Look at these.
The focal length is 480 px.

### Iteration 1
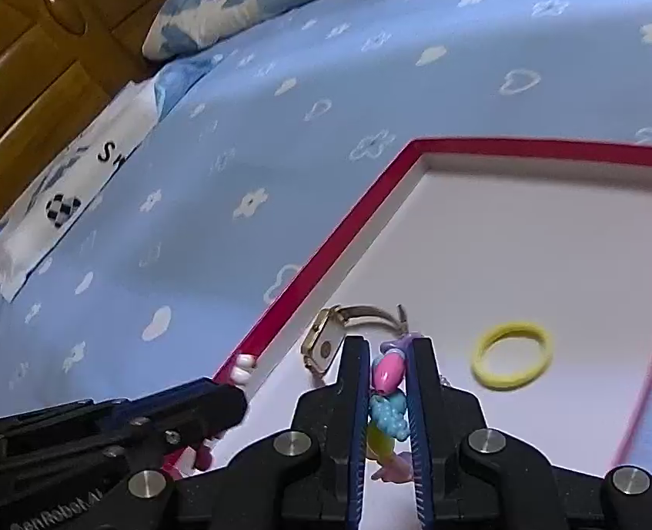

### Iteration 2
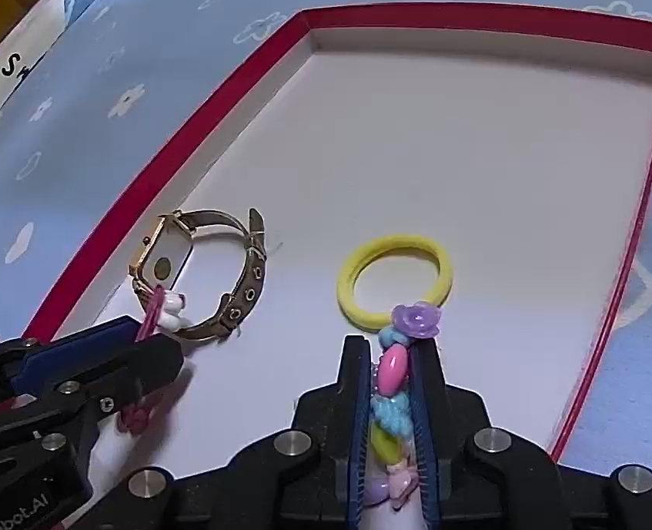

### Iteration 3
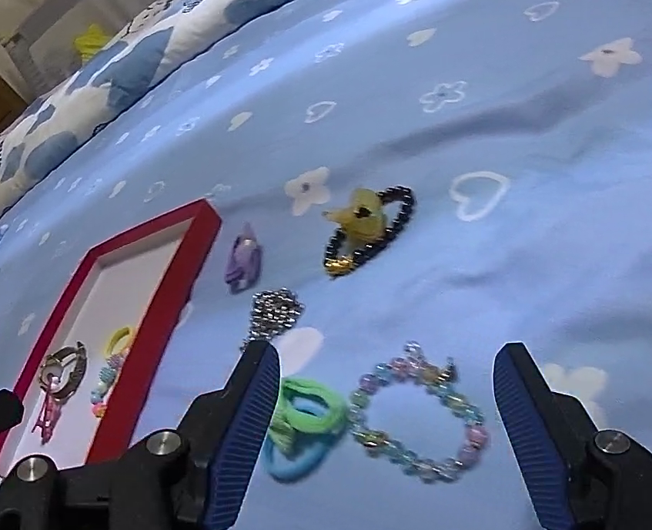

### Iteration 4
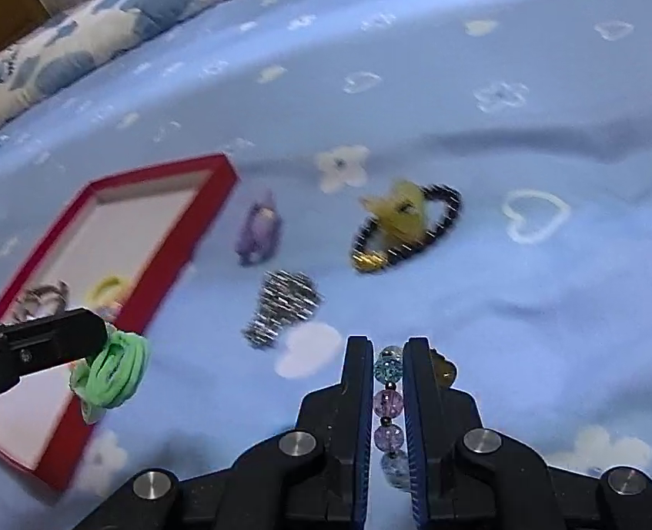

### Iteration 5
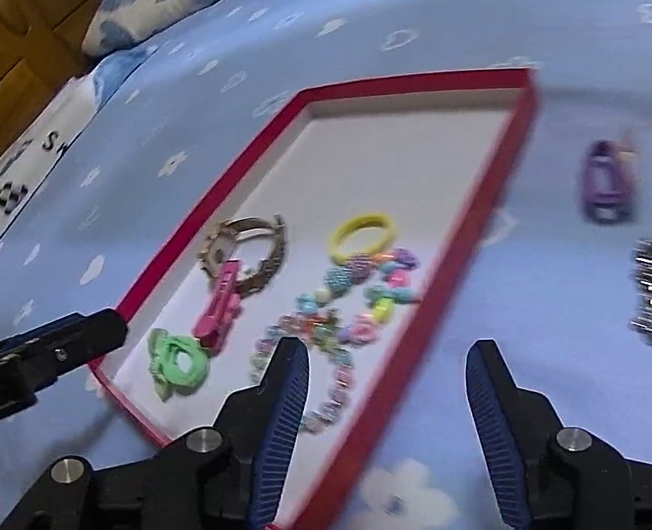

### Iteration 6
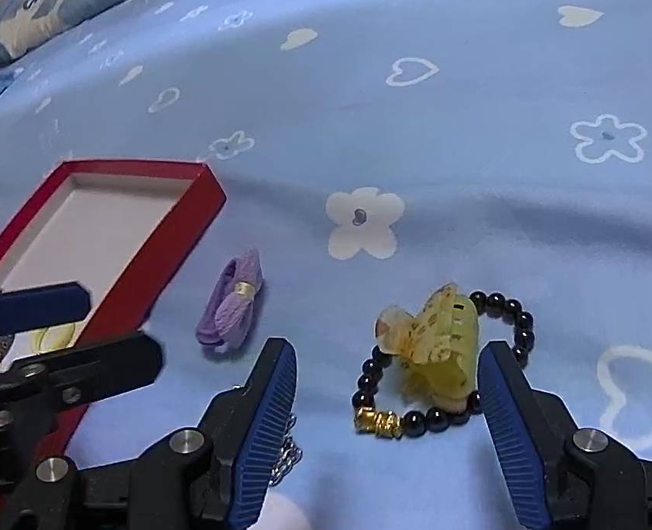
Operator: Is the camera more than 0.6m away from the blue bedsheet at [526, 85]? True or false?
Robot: false
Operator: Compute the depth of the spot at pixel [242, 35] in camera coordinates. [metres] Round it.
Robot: Maybe 0.46m.
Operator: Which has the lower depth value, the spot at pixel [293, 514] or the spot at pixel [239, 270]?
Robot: Closer: the spot at pixel [293, 514]
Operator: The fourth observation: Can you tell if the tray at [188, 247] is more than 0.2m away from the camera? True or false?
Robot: true
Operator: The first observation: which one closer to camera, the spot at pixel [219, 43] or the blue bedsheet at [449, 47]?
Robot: I'd say the blue bedsheet at [449, 47].
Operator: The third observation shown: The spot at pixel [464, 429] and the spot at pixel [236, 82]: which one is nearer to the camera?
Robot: Pretty sure it's the spot at pixel [464, 429].
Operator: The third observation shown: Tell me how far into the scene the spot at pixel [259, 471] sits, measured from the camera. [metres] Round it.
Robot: About 0.22m.
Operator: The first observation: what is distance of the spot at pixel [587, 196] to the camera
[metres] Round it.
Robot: About 0.25m.
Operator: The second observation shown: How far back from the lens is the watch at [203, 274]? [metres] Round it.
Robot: 0.21m, roughly.
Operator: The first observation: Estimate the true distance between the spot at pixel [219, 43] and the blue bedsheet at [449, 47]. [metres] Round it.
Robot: It comes to 0.87m.
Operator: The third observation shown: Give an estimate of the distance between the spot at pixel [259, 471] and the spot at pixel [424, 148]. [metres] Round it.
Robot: It comes to 0.24m.
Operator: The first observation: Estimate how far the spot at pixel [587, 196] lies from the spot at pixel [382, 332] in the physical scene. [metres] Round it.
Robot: Just about 0.15m.
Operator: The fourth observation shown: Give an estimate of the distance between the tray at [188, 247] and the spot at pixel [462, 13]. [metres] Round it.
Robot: Estimated: 0.38m.
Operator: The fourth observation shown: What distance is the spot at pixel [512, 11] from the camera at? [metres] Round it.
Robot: 0.43m from the camera.
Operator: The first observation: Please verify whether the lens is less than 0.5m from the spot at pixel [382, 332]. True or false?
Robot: true
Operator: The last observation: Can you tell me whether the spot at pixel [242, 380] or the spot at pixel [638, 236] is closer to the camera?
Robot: The spot at pixel [638, 236] sits closer.
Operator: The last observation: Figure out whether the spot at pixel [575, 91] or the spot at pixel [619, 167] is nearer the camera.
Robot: That would be the spot at pixel [619, 167].
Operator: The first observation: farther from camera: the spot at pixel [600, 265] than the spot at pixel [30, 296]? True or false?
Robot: false
